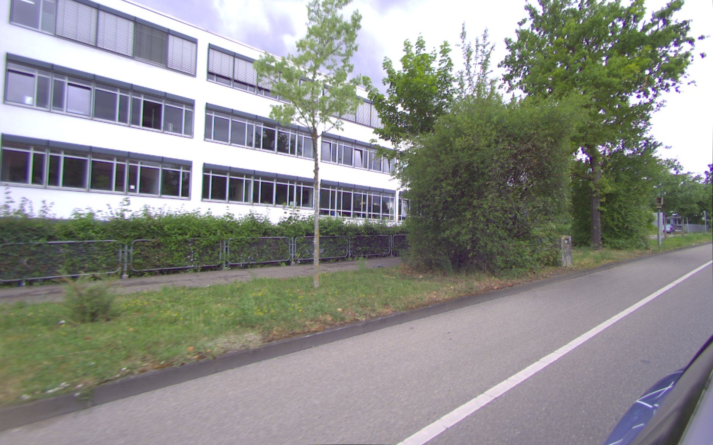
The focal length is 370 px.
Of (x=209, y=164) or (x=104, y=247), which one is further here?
(x=209, y=164)

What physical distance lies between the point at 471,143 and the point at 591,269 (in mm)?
6115

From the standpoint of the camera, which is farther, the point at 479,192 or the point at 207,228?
the point at 207,228

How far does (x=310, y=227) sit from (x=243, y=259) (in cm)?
274

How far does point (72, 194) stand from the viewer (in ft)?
61.5

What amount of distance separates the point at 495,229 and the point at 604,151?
1215cm

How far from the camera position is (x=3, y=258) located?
7.90 m

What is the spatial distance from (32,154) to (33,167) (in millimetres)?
1927

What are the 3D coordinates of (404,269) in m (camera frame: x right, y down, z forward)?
(1.42, 1.34, 9.96)

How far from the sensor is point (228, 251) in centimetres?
1124

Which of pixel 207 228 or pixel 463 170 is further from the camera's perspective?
pixel 207 228

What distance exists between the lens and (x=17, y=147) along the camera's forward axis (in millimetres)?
18961

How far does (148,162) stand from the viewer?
22341 millimetres

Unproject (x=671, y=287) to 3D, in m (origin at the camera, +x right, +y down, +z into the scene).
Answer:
(7.43, 1.54, 8.56)

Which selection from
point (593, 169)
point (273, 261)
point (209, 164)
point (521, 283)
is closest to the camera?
point (521, 283)

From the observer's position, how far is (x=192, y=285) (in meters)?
8.09

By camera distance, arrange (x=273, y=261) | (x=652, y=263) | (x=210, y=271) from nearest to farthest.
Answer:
(x=210, y=271)
(x=273, y=261)
(x=652, y=263)

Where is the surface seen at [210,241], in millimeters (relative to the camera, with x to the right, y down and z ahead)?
(-4091, 652, 10700)

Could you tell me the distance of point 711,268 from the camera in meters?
12.0

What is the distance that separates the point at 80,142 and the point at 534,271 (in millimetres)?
21549

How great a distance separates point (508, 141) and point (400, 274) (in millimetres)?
4076

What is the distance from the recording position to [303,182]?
96.7ft

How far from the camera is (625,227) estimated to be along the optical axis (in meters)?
18.5
